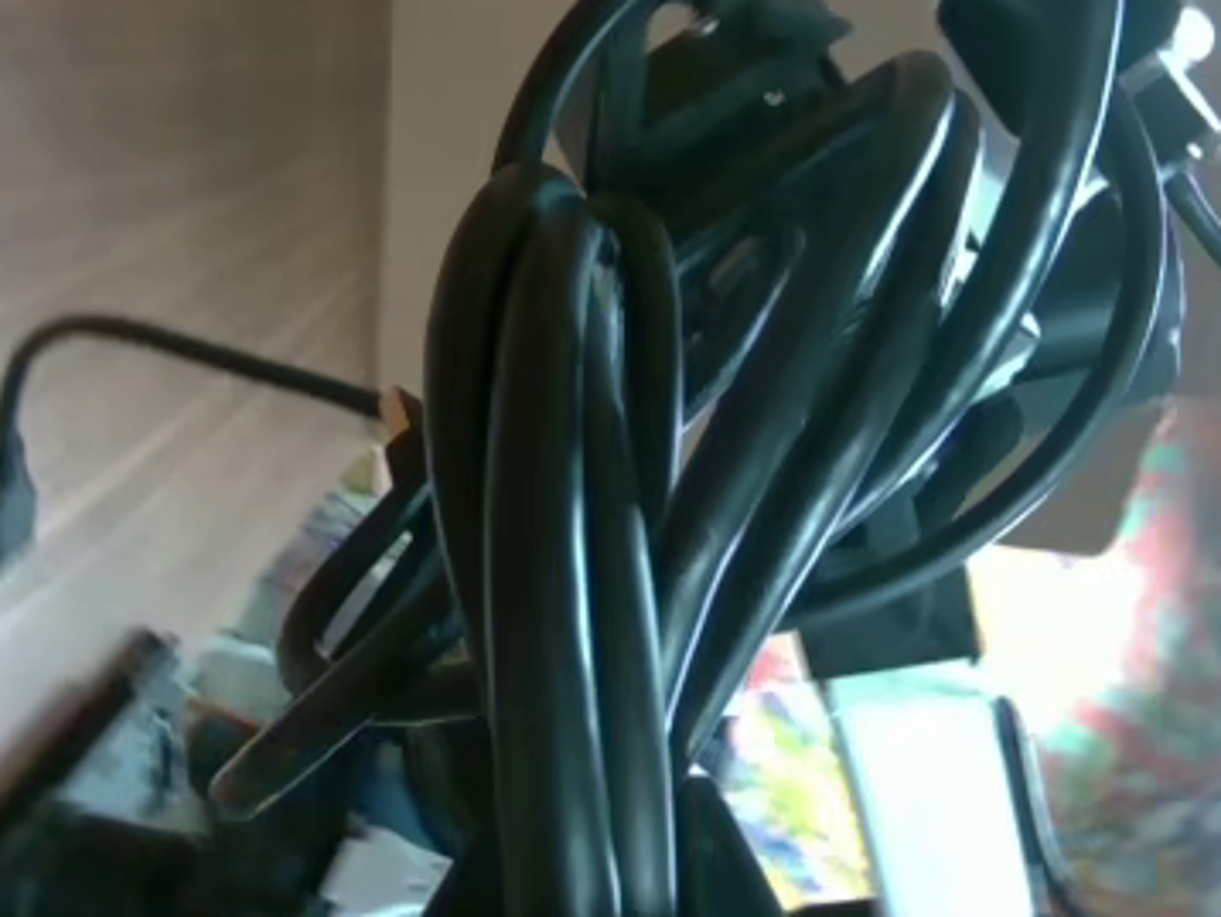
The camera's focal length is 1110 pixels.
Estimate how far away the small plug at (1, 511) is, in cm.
50.1
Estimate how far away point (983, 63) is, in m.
0.249
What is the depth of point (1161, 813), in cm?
294.7
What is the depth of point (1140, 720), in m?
2.843
